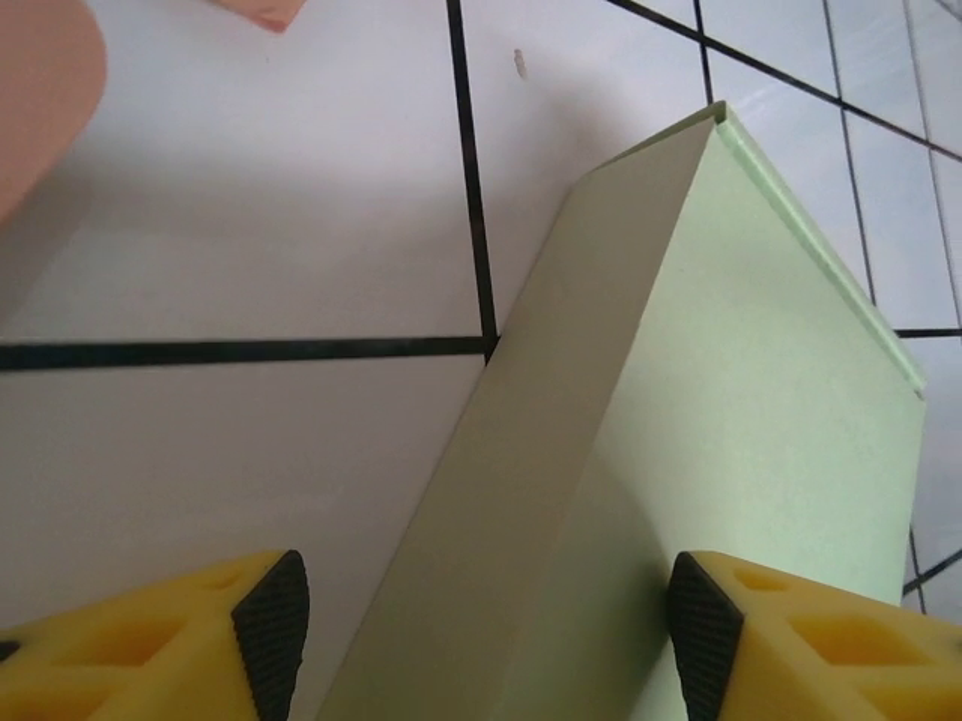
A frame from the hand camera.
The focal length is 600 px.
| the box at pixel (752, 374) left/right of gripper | right |
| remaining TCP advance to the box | 3.4 centimeters |
